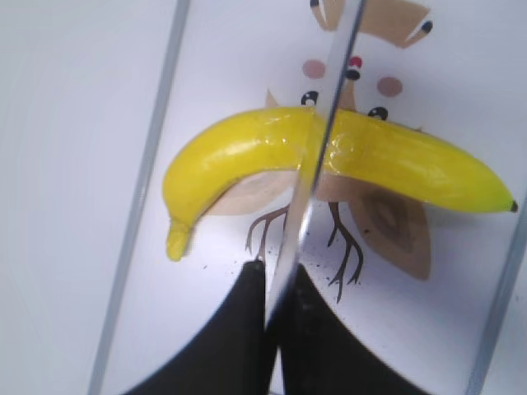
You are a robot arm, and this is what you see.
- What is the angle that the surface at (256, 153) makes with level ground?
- about 13°
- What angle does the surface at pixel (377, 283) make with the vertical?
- about 89°
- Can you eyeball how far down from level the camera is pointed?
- about 80°
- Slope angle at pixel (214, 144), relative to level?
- about 10°
